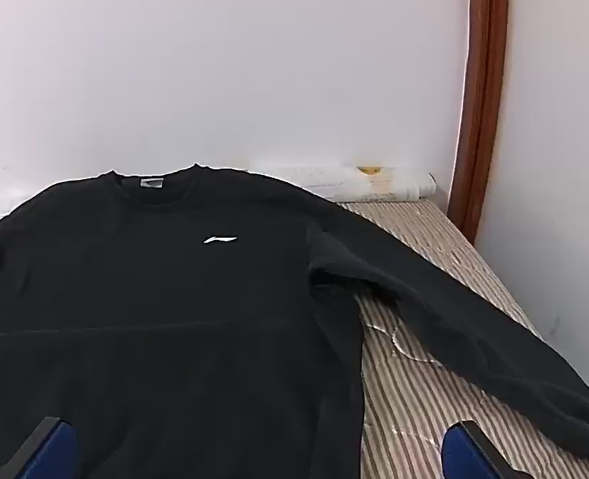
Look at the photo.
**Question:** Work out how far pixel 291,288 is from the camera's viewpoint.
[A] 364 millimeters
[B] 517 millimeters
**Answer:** B

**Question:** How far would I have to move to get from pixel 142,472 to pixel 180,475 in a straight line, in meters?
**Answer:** 0.031 meters

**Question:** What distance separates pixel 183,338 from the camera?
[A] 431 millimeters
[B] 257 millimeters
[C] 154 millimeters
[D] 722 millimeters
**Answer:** A

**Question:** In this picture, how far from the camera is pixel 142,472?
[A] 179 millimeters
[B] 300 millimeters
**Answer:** B

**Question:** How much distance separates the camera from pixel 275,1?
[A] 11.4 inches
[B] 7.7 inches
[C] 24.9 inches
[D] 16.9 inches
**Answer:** C

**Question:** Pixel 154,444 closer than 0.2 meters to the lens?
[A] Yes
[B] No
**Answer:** B

